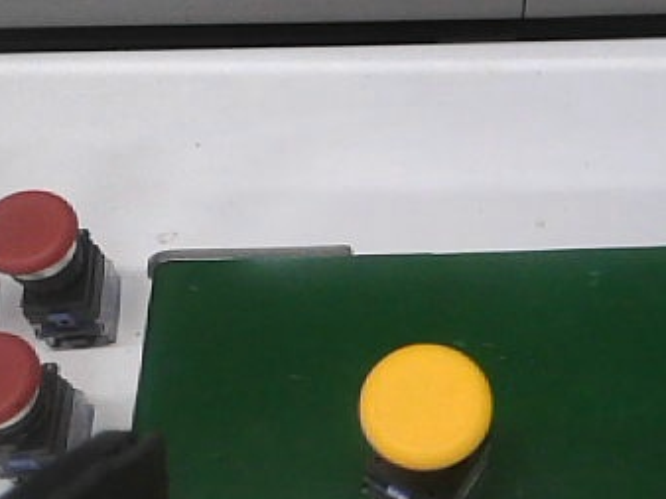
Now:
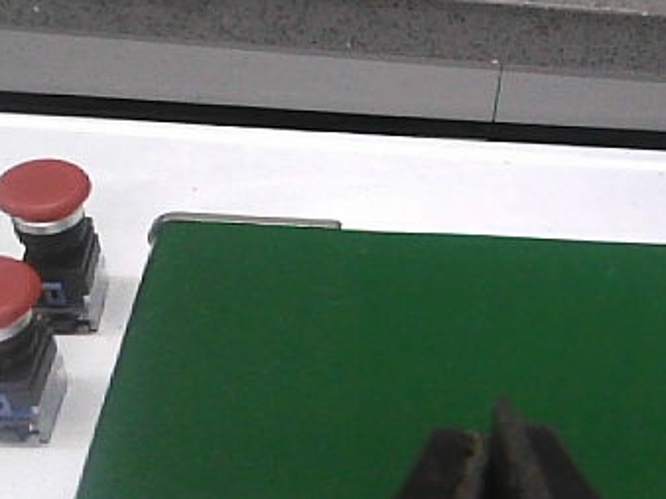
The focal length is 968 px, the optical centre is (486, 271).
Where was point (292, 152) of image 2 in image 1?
[298, 81]
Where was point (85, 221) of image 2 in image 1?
[81, 243]
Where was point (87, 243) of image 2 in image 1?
[88, 262]
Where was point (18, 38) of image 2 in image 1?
out of view
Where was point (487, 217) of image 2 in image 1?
[517, 154]
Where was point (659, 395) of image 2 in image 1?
out of view
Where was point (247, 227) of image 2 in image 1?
[249, 262]
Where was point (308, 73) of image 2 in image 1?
out of view
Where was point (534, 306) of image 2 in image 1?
[564, 343]
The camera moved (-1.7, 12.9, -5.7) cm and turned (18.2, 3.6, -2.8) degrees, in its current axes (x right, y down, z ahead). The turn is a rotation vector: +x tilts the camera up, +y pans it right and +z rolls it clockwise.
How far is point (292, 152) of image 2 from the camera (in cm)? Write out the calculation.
In image 1: (298, 81)
Lens distortion: small
Corrected for the turn = (298, 81) rotated by (-18.2, -3.6, 2.8) degrees = (238, 380)
Parallax in y = 380 - 152 = 228 px
Pixels from centre = 380 - 271 = 109 px
Depth = (focal length × move down - pixels from centre × move ahead) / parallax = (968 × 12.9 - 109 × (-5.7)) / 228 = (12487.2 - (-621.3)) / 228 = 13108.5 / 228 = 57.5 cm
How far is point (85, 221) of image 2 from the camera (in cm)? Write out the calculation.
In image 1: (81, 243)
Lens distortion: small
Corrected for the turn = (81, 243) rotated by (-18.2, -3.6, 2.8) degrees = (-17, 539)
Parallax in y = 539 - 221 = 318 px
Pixels from centre = 539 - 271 = 268 px
Depth = (focal length × move down - pixels from centre × move ahead) / parallax = (968 × 12.9 - 268 × (-5.7)) / 318 = (12487.2 - (-1527.6)) / 318 = 14014.8 / 318 = 44.1 cm
